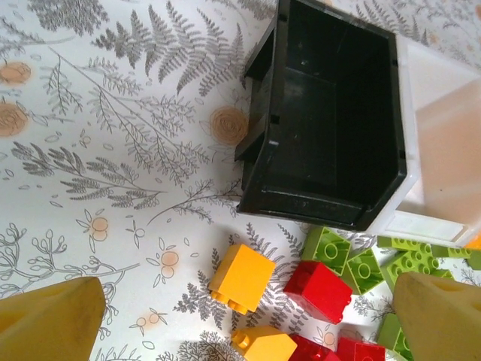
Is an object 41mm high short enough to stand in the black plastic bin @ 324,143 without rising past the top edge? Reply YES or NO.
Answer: YES
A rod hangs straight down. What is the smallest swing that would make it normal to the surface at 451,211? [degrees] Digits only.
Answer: 88
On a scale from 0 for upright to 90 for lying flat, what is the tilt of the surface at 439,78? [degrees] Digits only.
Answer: 2
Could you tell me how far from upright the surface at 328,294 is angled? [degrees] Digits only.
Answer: 90
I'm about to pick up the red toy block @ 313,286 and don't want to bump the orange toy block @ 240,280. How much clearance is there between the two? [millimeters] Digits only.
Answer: 28
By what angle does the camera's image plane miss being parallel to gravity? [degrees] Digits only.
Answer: 65
